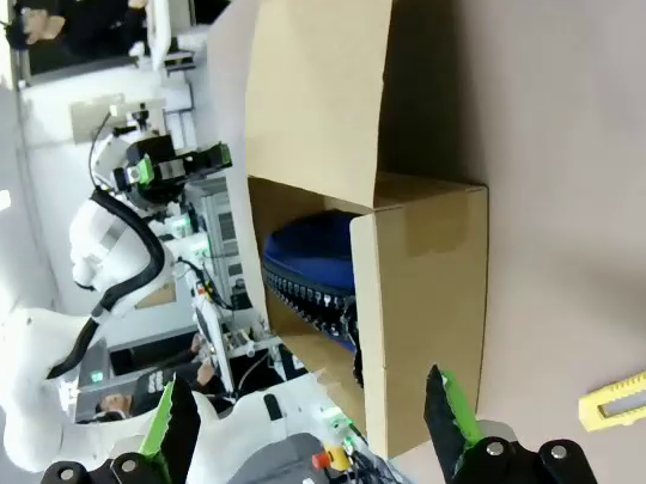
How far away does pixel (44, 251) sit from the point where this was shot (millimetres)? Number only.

4805

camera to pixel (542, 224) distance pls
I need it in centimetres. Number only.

22.7

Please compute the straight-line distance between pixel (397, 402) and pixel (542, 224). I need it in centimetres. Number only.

14.4

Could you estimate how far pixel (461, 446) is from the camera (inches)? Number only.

4.5

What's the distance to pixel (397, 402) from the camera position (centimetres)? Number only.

26.8

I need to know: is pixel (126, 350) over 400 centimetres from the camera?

Yes

